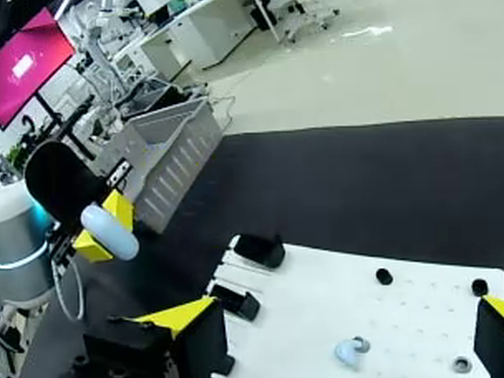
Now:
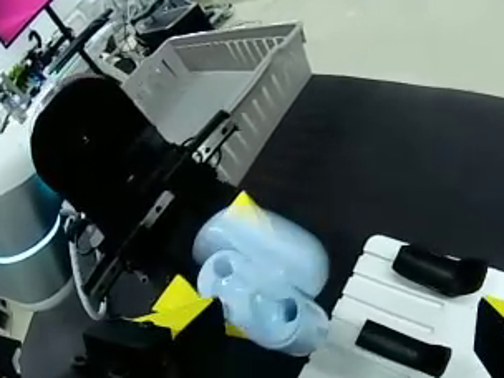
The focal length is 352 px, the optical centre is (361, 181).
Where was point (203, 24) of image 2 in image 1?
[173, 101]
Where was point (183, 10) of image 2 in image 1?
[160, 92]
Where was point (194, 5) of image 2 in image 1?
[169, 87]
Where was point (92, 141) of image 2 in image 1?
[58, 176]
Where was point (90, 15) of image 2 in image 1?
[77, 101]
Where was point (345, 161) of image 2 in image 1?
[232, 193]
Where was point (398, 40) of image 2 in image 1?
[355, 98]
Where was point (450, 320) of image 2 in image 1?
[275, 287]
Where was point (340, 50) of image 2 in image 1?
[305, 116]
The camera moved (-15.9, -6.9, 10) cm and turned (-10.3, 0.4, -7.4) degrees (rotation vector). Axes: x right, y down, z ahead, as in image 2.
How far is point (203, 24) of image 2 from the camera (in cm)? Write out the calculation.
In image 1: (173, 101)
Lens distortion: too large to triangulate
Depth by eye: about 184.0 cm
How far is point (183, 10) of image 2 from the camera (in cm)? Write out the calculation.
In image 1: (160, 92)
Lens distortion: too large to triangulate
Depth by eye: about 173.2 cm
